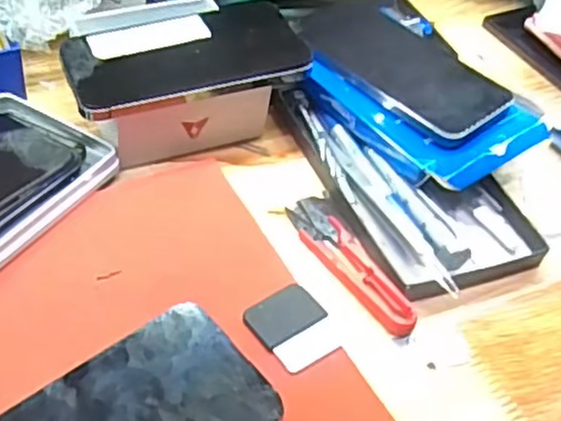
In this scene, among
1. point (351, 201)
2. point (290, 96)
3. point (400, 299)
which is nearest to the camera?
point (400, 299)

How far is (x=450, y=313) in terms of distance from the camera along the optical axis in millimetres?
395

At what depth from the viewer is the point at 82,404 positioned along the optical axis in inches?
12.11

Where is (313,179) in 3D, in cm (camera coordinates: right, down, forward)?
(2.0, -2.0, 44.9)

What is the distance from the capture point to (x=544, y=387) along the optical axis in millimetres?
375

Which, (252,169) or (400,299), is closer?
(400,299)

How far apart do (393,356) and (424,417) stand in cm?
3.4

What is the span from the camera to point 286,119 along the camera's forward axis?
474 mm

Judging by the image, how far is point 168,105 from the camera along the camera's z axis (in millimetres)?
412

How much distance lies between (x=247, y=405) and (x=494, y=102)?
256 millimetres

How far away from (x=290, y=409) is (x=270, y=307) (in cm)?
5.7

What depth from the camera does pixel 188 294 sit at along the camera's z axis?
0.37 metres

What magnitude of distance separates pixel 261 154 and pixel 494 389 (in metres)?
0.20

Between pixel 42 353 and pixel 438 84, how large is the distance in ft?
0.94

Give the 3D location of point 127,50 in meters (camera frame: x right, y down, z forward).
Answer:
(-0.092, -0.096, 0.422)

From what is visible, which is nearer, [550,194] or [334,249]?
[334,249]

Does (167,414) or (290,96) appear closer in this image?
(167,414)

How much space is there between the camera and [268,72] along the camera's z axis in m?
0.42

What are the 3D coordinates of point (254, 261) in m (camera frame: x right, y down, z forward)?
(-0.015, 0.028, 0.394)

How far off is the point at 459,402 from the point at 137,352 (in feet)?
0.53

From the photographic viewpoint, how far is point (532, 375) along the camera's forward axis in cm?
37.9

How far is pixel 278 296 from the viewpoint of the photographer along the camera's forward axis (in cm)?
37.8

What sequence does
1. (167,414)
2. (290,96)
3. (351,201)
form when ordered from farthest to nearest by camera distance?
(290,96)
(351,201)
(167,414)
